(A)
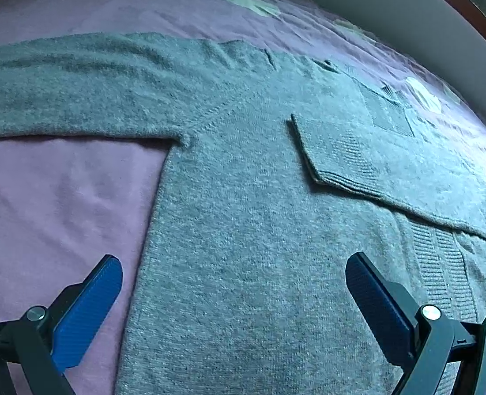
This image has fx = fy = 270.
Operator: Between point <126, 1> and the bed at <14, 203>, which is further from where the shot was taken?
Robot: Point <126, 1> is more distant.
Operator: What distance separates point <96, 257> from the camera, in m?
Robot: About 0.114 metres.
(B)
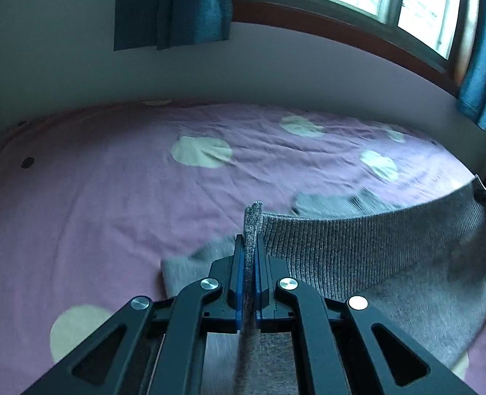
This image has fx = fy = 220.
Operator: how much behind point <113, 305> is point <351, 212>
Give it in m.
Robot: 0.146 metres behind.
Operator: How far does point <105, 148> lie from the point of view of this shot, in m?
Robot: 0.349 metres, roughly.
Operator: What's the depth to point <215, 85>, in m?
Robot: Estimated at 0.516 metres.
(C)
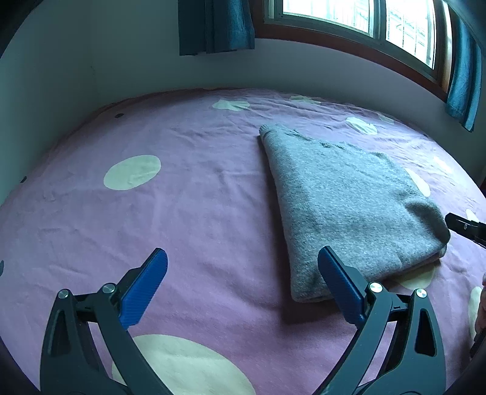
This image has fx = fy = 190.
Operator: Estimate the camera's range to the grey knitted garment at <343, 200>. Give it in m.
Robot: Looks like 0.164 metres.
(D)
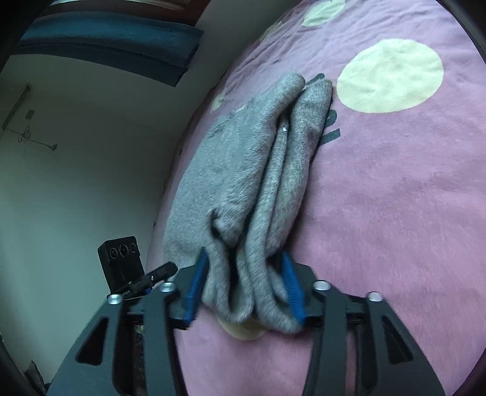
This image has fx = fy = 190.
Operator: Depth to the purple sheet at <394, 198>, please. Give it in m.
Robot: It's 0.077 metres away.
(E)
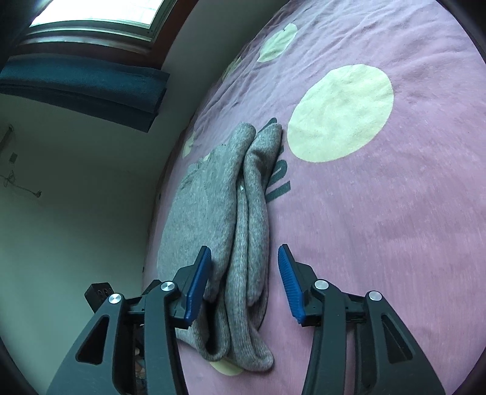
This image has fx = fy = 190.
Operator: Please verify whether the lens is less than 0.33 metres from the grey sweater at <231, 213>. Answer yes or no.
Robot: Yes
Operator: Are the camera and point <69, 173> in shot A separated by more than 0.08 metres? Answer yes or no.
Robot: Yes
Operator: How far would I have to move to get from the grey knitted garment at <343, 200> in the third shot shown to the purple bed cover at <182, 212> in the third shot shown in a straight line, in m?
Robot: It comes to 0.172 metres.
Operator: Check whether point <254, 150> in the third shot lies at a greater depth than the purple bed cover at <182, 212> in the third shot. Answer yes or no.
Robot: Yes
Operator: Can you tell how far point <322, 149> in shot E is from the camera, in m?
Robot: That's 0.129 metres.
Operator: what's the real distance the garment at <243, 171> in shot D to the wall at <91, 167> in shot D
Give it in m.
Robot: Looks like 1.205 metres.
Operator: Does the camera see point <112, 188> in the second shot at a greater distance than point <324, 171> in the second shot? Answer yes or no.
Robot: No
